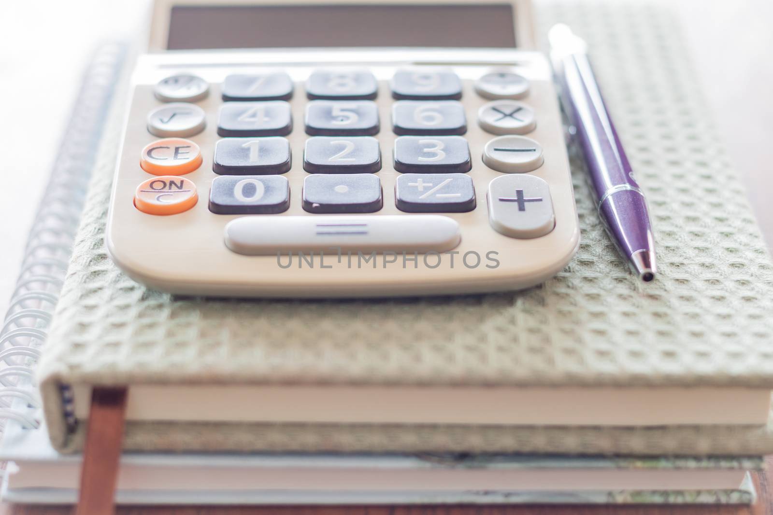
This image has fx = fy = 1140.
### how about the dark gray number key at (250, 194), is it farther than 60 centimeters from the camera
Nope

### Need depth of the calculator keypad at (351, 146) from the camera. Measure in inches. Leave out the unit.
11.6

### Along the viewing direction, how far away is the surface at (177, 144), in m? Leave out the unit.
0.295

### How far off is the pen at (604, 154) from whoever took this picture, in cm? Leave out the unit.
30.7

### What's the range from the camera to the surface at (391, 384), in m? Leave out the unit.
0.256

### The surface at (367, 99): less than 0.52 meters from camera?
Yep

